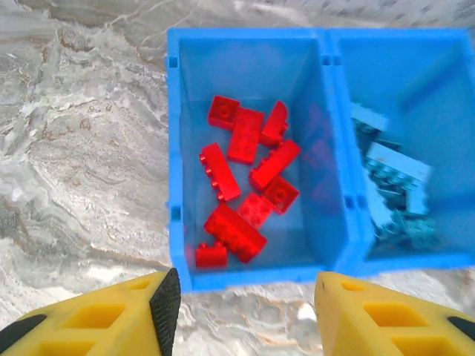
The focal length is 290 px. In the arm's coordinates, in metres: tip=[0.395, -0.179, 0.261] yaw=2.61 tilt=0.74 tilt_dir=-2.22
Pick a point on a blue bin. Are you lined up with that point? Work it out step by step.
Blue bin: at (252, 279)
Where the gripper would land if lowered straight down: (225, 272)
Offset right in the picture ≈ 0.026 m
Offset up in the picture ≈ -0.006 m
Picture right, in the arm's axes = (cos(yaw), sin(yaw)) = (cos(2.61), sin(2.61)) = (-0.862, 0.507)
Picture up, in the arm's axes = (-sin(yaw), cos(yaw)) = (-0.507, -0.862)
Move = offset right · picture right + offset up · picture up = 0.026 · (-0.862, 0.507) + (-0.006) · (-0.507, -0.862) = (-0.019, 0.018) m
Target = tip + move = (0.395, -0.179) + (-0.019, 0.018) = (0.376, -0.161) m
Length of the move = √((-0.019)² + 0.018²) = 0.026 m
Lined up (within 0.02 m)? 0.026 ≥ 0.02, so no
